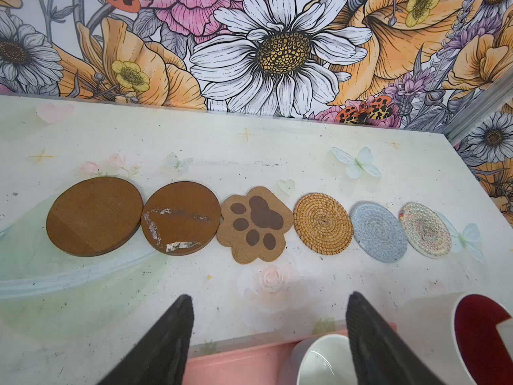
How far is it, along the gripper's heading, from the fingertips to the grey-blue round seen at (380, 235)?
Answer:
Approx. 256 millimeters
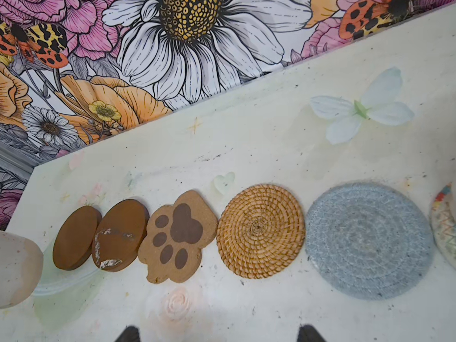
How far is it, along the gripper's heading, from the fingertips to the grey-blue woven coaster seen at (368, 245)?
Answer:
Approx. 132 millimeters
